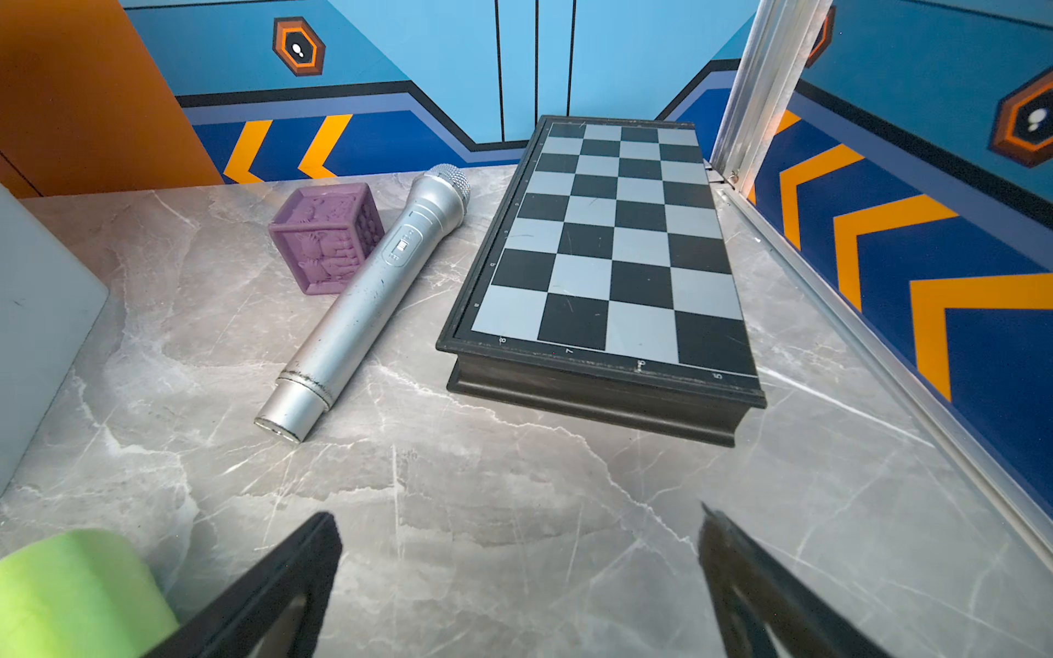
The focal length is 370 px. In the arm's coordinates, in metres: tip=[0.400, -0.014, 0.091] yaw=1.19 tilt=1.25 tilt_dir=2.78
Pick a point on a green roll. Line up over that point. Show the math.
Green roll: at (82, 601)
Spot straight below the gripper: (524, 601)
Gap right in the picture: about -0.145 m
Gap up in the picture: about -0.009 m
Picture right, in the arm's axes = (cos(yaw), sin(yaw)) = (cos(1.19), sin(1.19)) = (0.372, 0.928)
Picture up, in the arm's axes = (-sin(yaw), cos(yaw)) = (-0.928, 0.372)
Move = gap right * picture right + gap up * picture up = -0.145 * (0.372, 0.928) + (-0.009) * (-0.928, 0.372) = (-0.046, -0.138) m
Goal = tip + move = (0.400, -0.014) + (-0.046, -0.138) = (0.354, -0.152) m
Length of the move = sqrt((-0.046)^2 + (-0.138)^2) = 0.145 m
Already lined up (within 0.02 m)? 0.145 >= 0.02, so no
